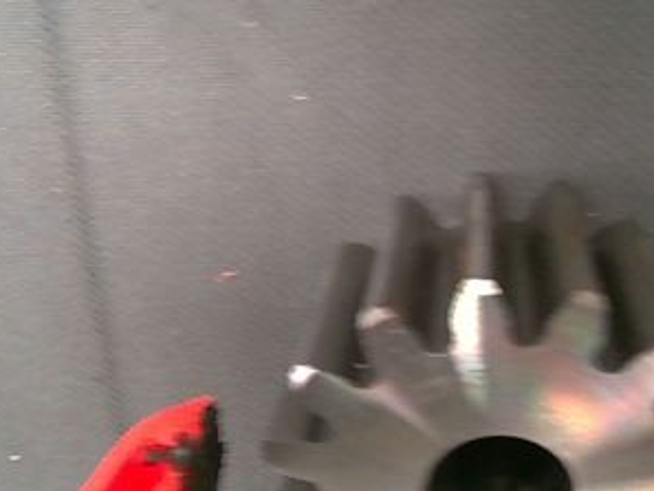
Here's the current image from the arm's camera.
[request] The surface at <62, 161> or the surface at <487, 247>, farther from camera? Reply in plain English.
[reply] The farther one is the surface at <62, 161>.
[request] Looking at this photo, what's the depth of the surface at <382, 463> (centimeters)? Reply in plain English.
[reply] 8.4 centimetres.
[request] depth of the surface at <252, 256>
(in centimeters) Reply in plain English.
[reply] The surface at <252, 256> sits about 11.3 centimetres away.
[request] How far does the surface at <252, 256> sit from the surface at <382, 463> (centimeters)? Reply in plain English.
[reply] Approximately 3.8 centimetres.
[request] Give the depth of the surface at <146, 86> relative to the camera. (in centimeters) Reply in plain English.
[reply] 10.5 centimetres from the camera.
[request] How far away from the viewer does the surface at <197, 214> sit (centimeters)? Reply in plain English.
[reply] It's roughly 11.2 centimetres from the lens.
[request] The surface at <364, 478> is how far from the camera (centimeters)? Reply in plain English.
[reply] About 8.5 centimetres from the camera.
